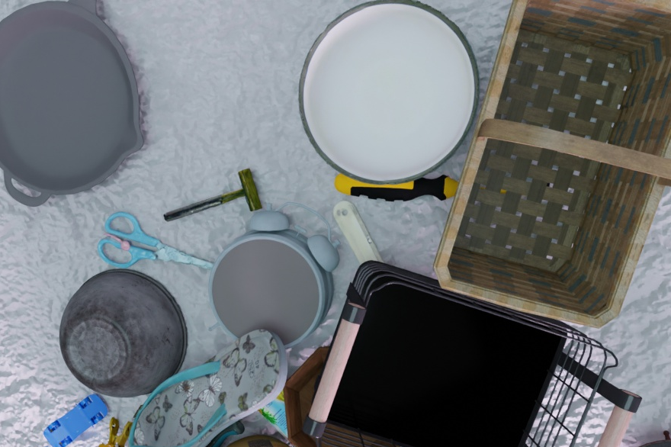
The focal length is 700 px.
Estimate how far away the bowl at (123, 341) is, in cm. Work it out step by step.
Opposite edges: (123, 269), (123, 398)
Real size across the line of sight ≈ 13.7 cm
Size in the image = 398 - 269 = 129 px
Depth = focal length × real size / size in the image = 700 × 13.7 / 129 = 74.3 cm
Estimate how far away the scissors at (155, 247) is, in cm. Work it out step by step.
Opposite edges: (113, 213), (207, 269)
Real size across the line of sight ≈ 11.6 cm
Size in the image = √((207 - 113)² + (269 - 213)²) = 109 px
Depth = focal length × real size / size in the image = 700 × 11.6 / 109 = 74.5 cm
